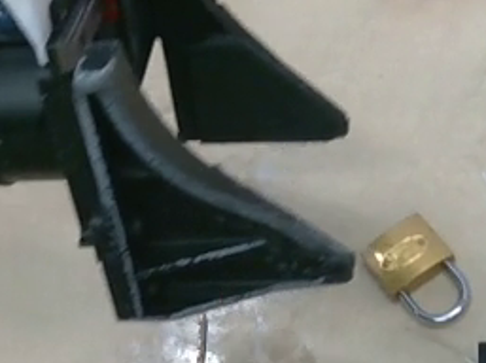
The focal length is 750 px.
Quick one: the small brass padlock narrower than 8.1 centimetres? yes
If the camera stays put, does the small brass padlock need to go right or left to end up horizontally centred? left
